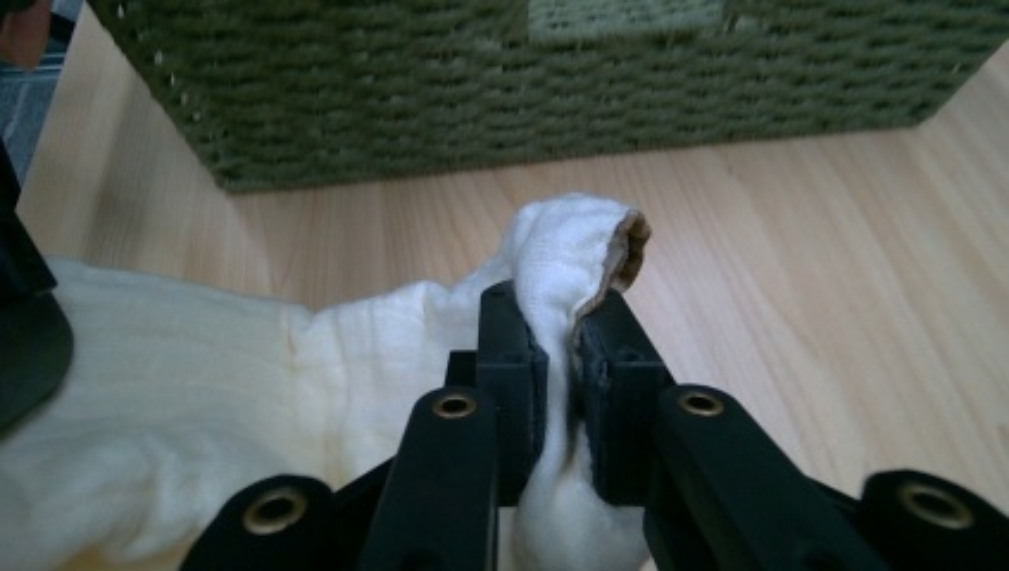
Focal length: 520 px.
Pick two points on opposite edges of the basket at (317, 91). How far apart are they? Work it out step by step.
Real size ≈ 37.5 cm
Edges: (155, 95), (950, 95)
Size in pixels = 950 − 155 = 795 px
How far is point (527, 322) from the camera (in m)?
0.087
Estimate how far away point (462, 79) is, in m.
0.216
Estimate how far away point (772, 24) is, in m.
0.216
